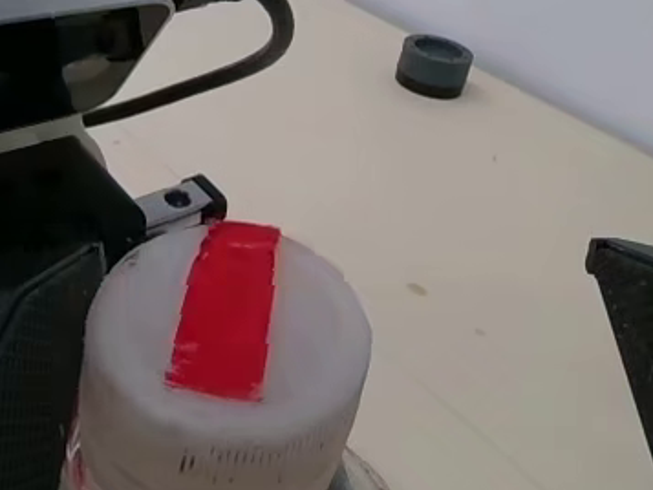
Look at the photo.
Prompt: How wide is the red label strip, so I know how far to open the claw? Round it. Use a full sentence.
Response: The span of the red label strip from edge to edge is 1 cm.

